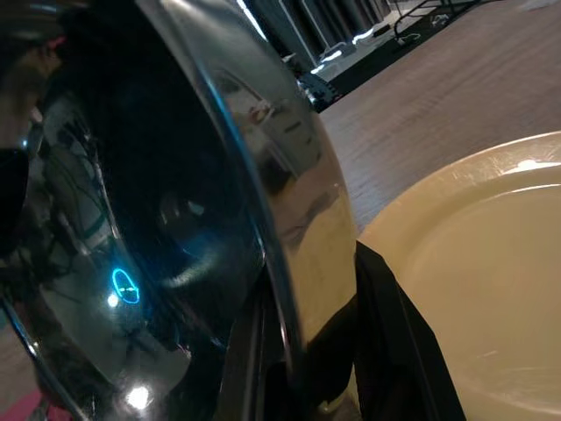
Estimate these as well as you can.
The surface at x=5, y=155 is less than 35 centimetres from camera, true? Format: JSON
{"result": true}

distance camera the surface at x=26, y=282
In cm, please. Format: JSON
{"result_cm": 17}

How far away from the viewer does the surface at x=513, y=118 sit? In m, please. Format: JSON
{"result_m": 0.28}

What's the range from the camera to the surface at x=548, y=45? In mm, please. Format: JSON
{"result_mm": 345}

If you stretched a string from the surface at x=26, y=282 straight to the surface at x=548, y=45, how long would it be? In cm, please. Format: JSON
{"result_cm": 46}

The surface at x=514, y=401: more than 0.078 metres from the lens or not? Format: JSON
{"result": true}

